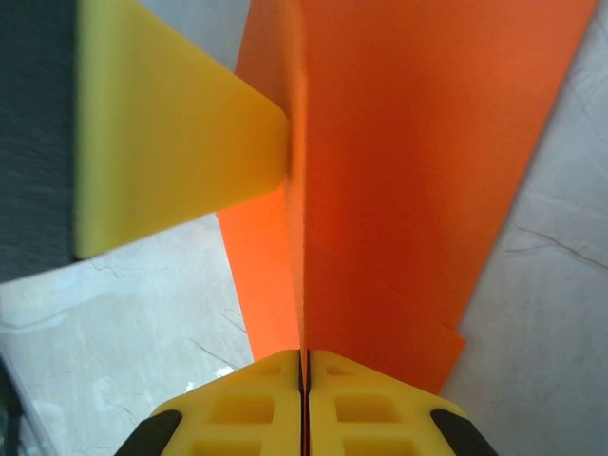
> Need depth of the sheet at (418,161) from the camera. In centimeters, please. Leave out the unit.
8.2
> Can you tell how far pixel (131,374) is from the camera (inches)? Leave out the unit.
7.1
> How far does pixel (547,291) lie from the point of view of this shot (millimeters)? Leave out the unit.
71
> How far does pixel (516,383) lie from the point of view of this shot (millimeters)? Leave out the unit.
75
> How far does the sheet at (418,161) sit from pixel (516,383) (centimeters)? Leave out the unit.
5.0
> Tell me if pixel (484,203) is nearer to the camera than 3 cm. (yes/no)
no
